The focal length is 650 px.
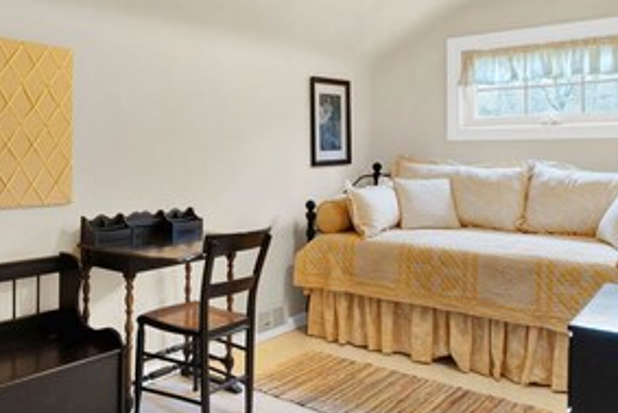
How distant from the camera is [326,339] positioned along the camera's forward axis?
4.41m

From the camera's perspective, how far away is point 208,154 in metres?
3.77

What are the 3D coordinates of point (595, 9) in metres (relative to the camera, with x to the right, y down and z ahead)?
(1.81, -1.31, 4.76)

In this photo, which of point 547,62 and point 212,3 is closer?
point 212,3

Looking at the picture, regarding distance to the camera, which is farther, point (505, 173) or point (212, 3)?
point (505, 173)

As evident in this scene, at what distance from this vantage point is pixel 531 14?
16.2 feet

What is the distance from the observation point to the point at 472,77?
5.18m

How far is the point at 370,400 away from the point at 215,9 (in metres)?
2.19

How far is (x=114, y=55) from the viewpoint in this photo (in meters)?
3.08

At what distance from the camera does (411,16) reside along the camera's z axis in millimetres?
4938

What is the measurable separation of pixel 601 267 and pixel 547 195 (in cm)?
97

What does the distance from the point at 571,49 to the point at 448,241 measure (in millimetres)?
1684

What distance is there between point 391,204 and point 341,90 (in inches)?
39.8

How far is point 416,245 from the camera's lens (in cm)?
413

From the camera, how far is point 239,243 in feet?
9.37

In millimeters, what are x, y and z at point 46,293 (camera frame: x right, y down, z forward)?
(-1207, 407, 2847)

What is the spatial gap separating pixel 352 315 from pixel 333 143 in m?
1.33

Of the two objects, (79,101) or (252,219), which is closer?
(79,101)

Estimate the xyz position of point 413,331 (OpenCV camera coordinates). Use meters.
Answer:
(0.57, 0.72, 4.12)

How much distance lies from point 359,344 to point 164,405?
1511 millimetres

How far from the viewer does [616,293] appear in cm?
244

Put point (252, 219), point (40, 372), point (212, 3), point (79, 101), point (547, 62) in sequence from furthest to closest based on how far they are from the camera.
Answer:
1. point (547, 62)
2. point (252, 219)
3. point (212, 3)
4. point (79, 101)
5. point (40, 372)

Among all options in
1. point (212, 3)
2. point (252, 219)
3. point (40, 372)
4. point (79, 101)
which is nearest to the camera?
point (40, 372)
